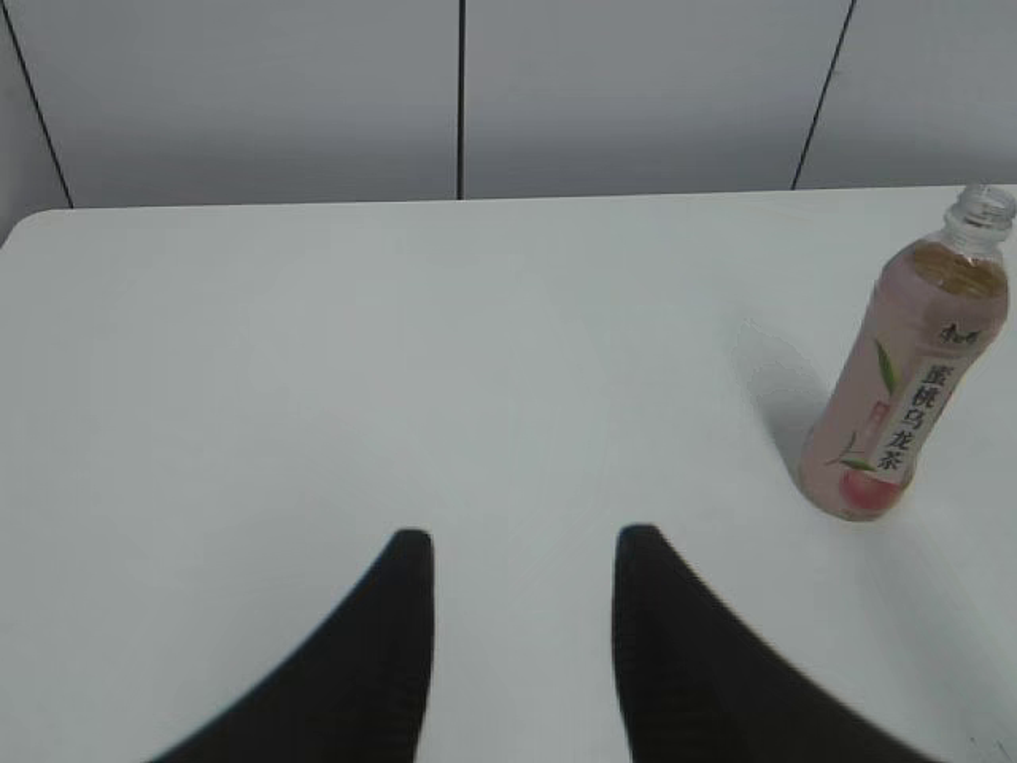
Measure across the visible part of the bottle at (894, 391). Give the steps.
Actual span: about 20.7 cm
Opposite edges: (834, 513), (997, 188)
Span in pixels = sqrt((997 - 834)^2 + (513 - 188)^2) = 364 px
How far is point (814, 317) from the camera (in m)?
0.664
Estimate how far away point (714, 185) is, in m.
0.874
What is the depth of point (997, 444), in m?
0.548
